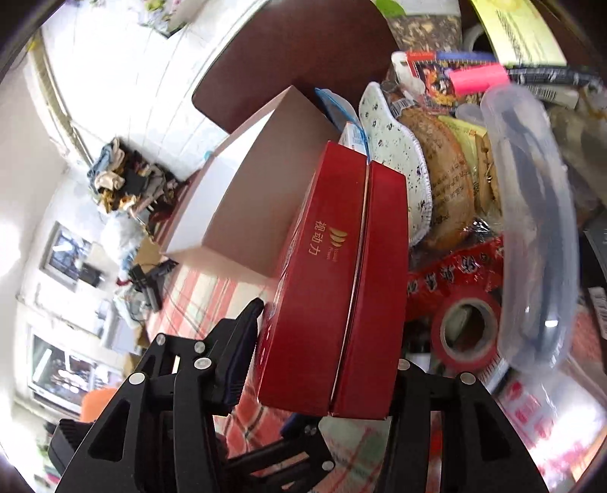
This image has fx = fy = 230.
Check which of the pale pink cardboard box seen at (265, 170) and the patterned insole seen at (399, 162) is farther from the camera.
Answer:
The pale pink cardboard box
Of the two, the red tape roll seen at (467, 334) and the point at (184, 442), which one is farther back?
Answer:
The red tape roll seen at (467, 334)
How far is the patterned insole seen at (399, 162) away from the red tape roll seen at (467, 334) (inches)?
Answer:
5.4 inches
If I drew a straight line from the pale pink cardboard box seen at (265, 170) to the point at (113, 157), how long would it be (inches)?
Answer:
33.7 inches
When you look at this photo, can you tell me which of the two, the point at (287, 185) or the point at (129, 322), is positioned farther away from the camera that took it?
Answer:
The point at (129, 322)
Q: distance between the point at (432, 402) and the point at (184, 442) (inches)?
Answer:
3.1 inches
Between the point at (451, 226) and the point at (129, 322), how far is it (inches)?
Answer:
64.5 inches
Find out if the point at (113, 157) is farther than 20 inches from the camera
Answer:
Yes
